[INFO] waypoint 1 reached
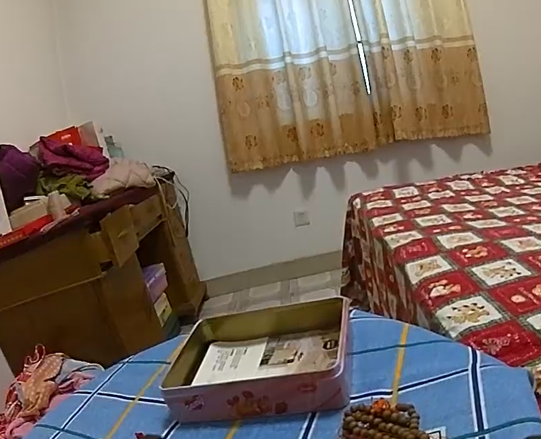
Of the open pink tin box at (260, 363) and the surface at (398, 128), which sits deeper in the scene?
The surface at (398, 128)
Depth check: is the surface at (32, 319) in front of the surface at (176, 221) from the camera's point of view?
Yep
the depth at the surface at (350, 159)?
Roughly 235 centimetres
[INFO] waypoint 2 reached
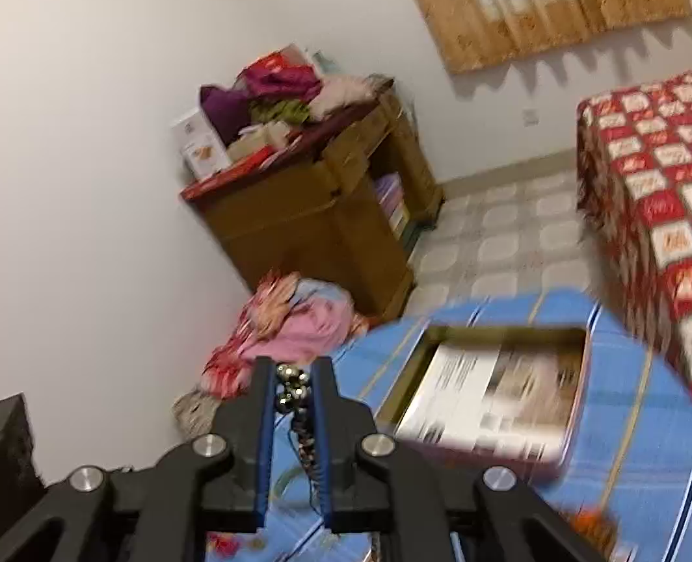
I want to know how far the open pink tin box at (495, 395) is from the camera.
Roughly 39 centimetres
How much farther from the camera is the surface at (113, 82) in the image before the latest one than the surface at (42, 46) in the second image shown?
134 centimetres
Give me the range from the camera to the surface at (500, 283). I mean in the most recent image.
Roughly 151 centimetres
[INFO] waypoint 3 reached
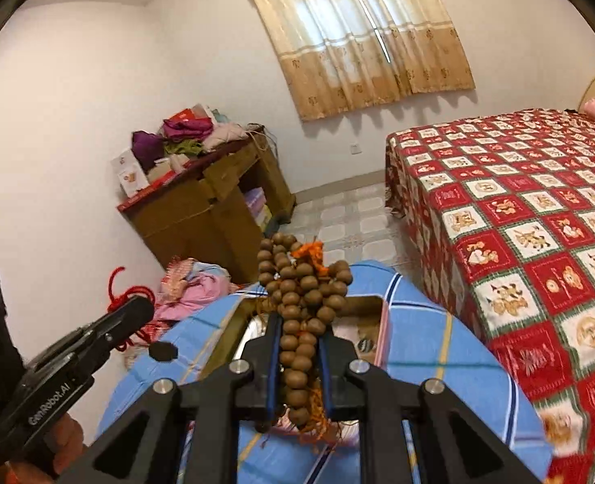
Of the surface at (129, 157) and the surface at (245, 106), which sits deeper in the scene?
The surface at (245, 106)
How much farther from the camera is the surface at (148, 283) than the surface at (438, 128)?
Roughly 39 centimetres
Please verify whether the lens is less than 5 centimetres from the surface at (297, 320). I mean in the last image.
Nope
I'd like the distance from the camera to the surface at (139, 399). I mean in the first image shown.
Roughly 47 centimetres
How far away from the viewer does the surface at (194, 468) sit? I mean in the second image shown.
Roughly 7 centimetres
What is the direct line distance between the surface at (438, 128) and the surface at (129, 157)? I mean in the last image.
Roughly 152 centimetres
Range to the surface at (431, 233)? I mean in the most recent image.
Roughly 56 centimetres
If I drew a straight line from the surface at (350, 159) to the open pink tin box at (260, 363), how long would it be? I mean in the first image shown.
Roughly 199 centimetres
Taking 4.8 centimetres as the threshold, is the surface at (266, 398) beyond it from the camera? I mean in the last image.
Yep
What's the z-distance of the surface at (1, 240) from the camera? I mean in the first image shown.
Roughly 123 centimetres
